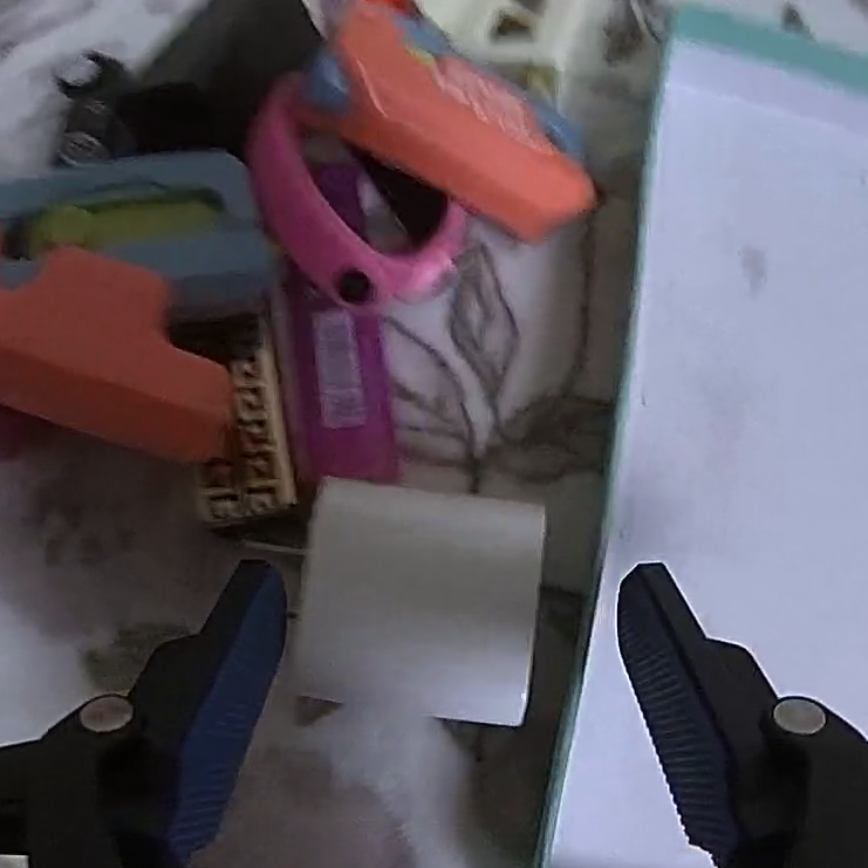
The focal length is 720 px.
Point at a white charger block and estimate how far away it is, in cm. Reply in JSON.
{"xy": [416, 614], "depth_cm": 11.8}
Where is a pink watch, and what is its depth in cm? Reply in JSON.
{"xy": [357, 275], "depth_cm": 14.7}
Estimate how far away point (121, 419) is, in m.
0.121
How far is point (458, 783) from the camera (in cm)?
13.2
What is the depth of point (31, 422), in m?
0.146
